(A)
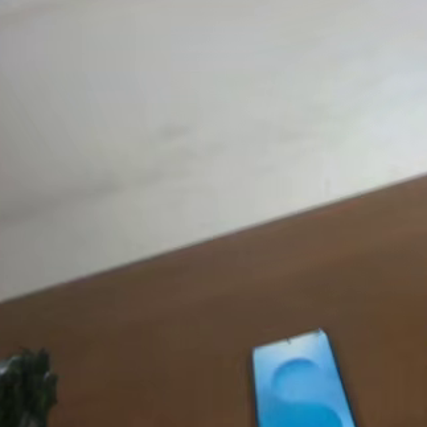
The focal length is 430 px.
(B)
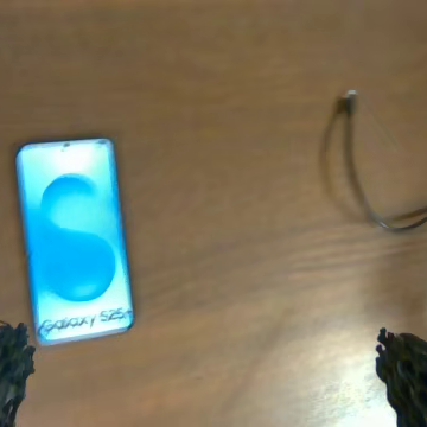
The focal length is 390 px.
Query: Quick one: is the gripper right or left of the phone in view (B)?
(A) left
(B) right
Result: (B)
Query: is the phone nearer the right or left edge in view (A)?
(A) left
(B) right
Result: (B)
